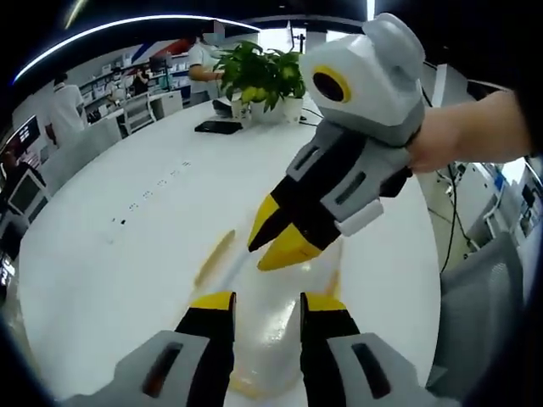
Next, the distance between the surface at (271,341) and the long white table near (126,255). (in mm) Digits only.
248
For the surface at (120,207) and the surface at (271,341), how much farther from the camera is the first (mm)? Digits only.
133
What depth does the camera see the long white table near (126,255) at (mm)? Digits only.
216
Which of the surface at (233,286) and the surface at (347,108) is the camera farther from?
surface at (233,286)
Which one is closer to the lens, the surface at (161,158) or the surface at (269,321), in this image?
surface at (269,321)
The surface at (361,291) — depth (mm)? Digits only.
198
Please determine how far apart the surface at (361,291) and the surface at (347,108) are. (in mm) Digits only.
216
